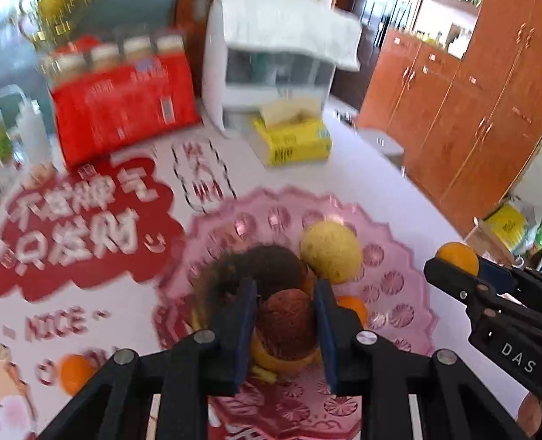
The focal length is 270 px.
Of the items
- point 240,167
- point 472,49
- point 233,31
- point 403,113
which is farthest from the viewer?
point 403,113

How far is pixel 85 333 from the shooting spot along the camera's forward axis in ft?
0.731

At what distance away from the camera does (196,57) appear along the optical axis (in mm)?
487

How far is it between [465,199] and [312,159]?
1.521m

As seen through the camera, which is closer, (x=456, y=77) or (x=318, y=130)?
(x=318, y=130)

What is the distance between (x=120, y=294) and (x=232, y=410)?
19.0 centimetres

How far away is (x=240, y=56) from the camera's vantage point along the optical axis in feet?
1.308

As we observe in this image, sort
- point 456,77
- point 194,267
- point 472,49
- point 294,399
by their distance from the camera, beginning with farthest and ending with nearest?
point 456,77, point 472,49, point 194,267, point 294,399

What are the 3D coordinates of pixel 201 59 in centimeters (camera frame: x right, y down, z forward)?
(-15.7, -35.5, 50.2)

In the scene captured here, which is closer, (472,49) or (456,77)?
(472,49)

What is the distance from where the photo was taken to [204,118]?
22.21 inches

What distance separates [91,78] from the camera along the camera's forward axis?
329 mm

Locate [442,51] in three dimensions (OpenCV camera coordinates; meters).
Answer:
(1.127, -1.123, 1.238)

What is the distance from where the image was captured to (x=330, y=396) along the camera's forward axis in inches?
7.77

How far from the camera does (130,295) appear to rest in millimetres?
269

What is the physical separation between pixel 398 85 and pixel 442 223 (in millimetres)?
1708

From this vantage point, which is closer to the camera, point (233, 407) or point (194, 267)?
point (233, 407)

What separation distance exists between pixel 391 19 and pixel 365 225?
2.735 m

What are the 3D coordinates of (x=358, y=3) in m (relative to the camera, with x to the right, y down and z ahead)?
(0.953, -2.444, 2.165)

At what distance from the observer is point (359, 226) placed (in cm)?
32.2

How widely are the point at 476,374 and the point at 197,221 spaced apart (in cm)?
42.2

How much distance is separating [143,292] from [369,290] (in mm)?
264

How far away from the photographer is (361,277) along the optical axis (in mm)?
306
